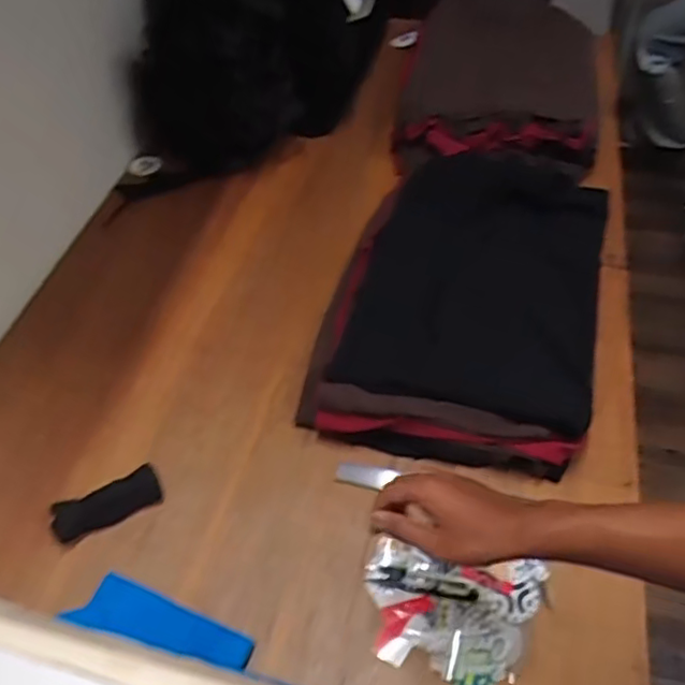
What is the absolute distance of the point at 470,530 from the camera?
53.4 centimetres

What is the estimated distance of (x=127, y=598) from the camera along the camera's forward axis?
2.291 feet

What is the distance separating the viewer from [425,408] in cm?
78.0

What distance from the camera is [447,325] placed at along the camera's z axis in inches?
34.45

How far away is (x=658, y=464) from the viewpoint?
65.80 inches

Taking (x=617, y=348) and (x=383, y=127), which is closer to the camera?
(x=617, y=348)

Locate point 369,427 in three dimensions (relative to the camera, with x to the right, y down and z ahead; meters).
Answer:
(0.033, 0.104, 0.789)

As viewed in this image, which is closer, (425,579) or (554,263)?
(425,579)

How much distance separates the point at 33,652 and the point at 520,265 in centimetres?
76.3

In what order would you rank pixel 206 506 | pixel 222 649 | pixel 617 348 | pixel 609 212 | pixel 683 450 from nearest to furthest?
pixel 222 649 < pixel 206 506 < pixel 617 348 < pixel 609 212 < pixel 683 450

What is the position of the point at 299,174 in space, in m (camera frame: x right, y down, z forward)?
(-0.078, -0.302, 1.160)

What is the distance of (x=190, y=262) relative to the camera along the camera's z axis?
104.6cm

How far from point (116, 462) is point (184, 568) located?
161 millimetres

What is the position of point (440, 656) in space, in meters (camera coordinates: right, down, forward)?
(0.101, 0.324, 0.666)

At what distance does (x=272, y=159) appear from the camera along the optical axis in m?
1.192

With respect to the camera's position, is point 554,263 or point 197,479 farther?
point 554,263

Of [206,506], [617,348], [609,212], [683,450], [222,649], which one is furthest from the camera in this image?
[683,450]

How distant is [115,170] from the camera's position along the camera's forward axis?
1153mm

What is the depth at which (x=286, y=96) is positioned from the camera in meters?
1.142

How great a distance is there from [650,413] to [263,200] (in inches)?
47.50

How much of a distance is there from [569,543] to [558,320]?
0.468m

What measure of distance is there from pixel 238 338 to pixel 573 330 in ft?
1.566

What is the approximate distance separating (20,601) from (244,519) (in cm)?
25.9
